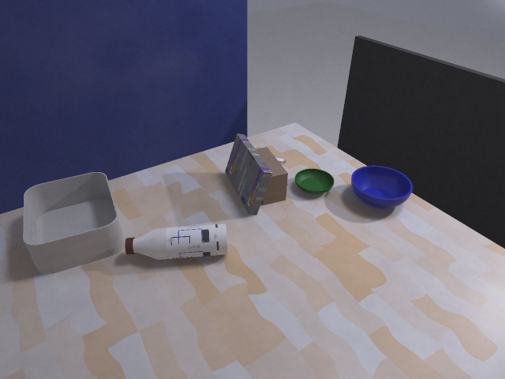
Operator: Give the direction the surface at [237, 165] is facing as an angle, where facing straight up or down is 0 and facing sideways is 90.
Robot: About 72 degrees.
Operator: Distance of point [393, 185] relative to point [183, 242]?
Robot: About 49.4 cm.
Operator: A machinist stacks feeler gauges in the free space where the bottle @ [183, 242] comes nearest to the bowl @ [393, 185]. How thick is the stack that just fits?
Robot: About 29.3 cm.
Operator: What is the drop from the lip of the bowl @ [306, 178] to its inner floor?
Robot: About 1.8 cm.
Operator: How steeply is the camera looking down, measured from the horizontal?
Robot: About 36 degrees.
